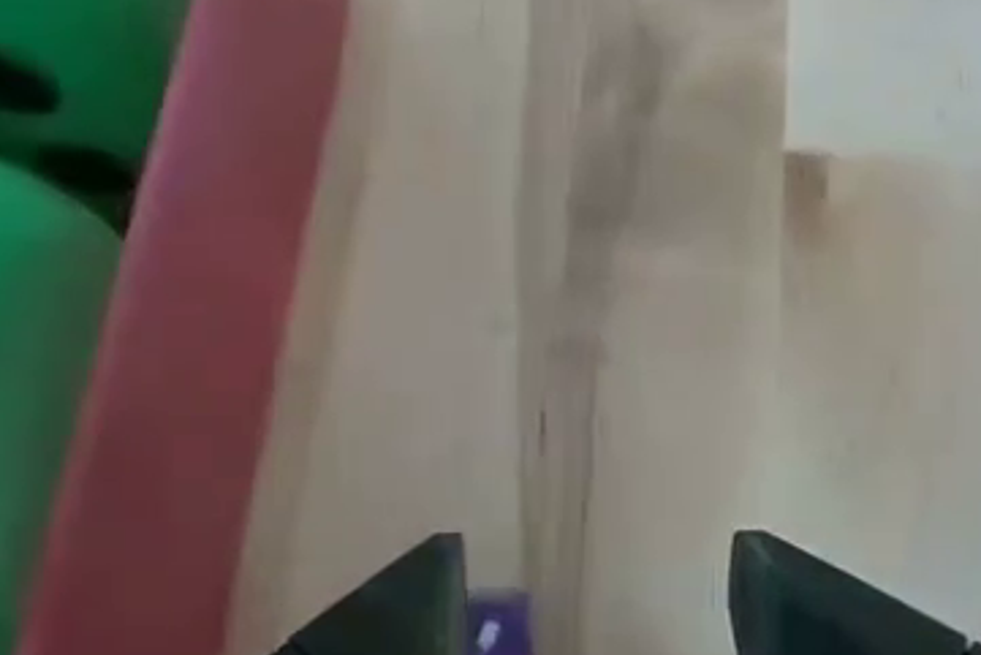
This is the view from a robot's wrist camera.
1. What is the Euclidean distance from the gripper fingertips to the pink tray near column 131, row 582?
6.2 cm.
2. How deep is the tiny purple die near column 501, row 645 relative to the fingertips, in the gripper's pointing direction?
2.6 cm.
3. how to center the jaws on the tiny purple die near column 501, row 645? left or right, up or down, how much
Left by 1.4 cm, then down by 3.0 cm.
